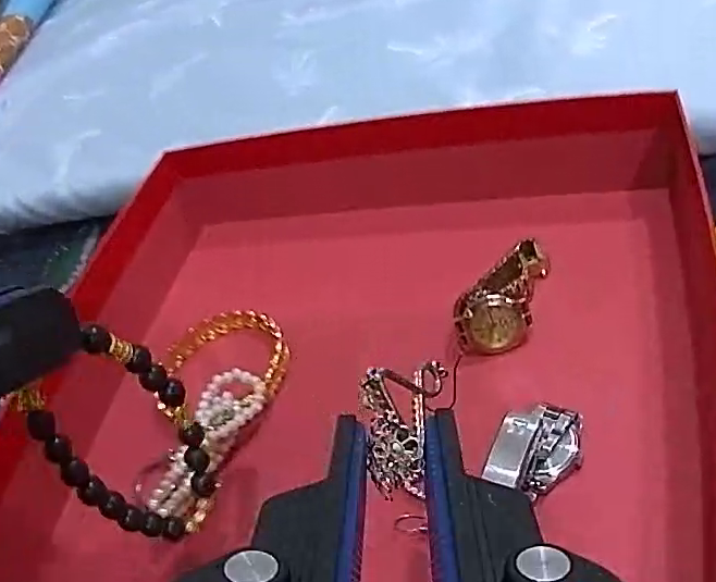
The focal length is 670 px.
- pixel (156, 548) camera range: 8.7 inches
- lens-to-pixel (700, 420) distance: 7.5 inches
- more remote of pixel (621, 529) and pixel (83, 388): Pixel (83, 388)
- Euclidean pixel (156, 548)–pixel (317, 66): 10.3 inches
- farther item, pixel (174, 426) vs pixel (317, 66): Pixel (317, 66)
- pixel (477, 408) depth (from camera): 8.9 inches
